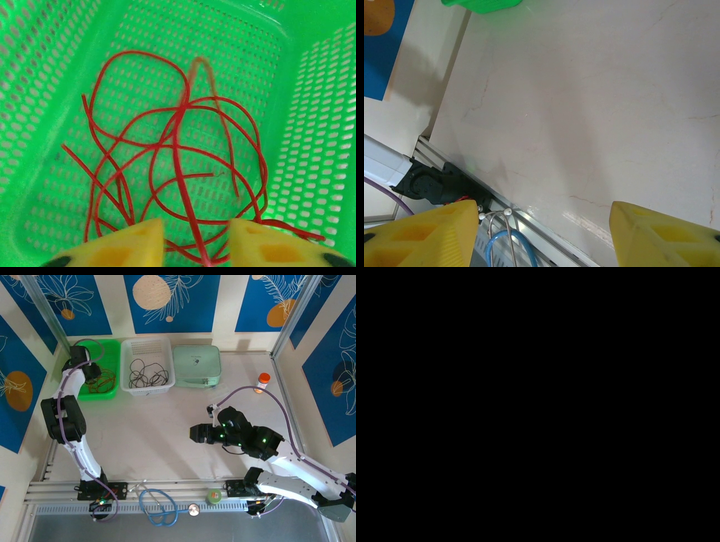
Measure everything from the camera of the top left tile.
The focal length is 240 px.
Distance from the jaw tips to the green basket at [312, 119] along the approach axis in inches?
That'd be 4.8 inches.
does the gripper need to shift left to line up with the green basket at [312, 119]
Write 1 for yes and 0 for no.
0
